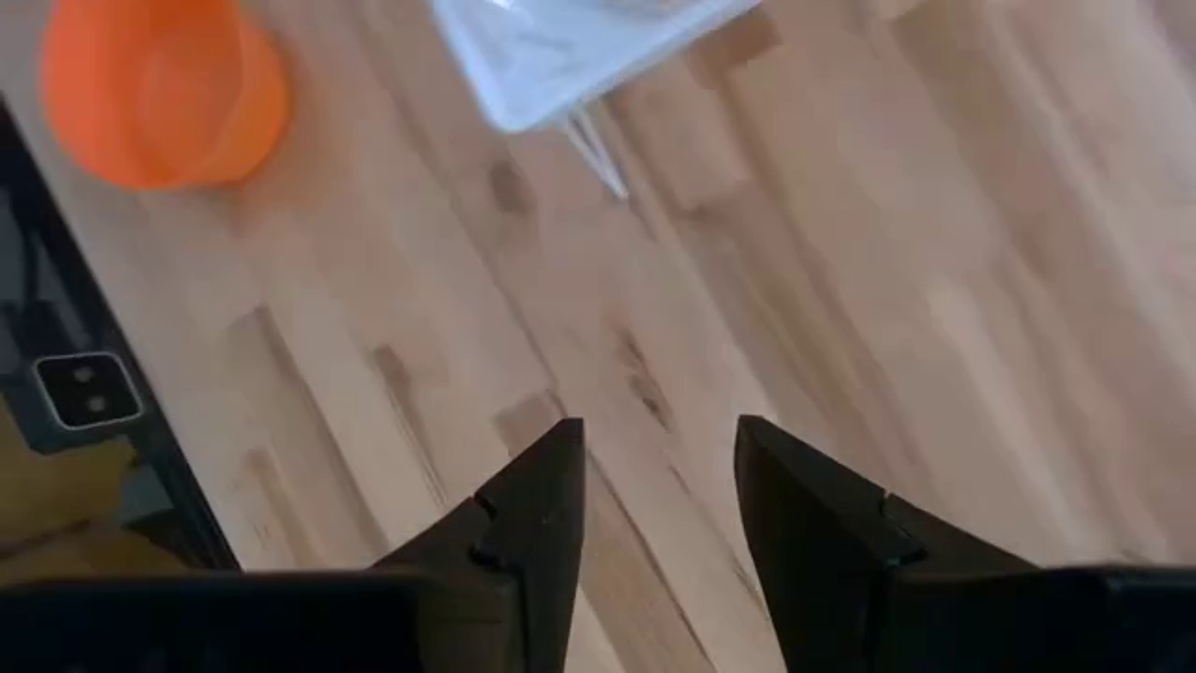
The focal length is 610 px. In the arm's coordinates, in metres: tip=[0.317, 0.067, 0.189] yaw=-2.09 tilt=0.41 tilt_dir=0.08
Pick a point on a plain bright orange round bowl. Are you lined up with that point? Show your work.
Plain bright orange round bowl: at (163, 81)
Spot straight below the gripper: (718, 365)
Gap right in the image ≈ -0.321 m
Gap up in the image ≈ 0.163 m
Image right, in the arm's axes = (cos(yaw), sin(yaw)) = (cos(-2.09), sin(-2.09)) = (-0.496, -0.868)
Image up, in the arm's axes = (-sin(yaw), cos(yaw)) = (0.868, -0.496)
Move = gap right × image right + gap up × image up = -0.321 × (-0.496, -0.868) + 0.163 × (0.868, -0.496) = (0.301, 0.198) m
Target = tip + move = (0.317, 0.067) + (0.301, 0.198) = (0.618, 0.265) m
Length of the move = √(0.301² + 0.198²) = 0.360 m
Lined up (within 0.02 m)? 0.360 ≥ 0.02, so no
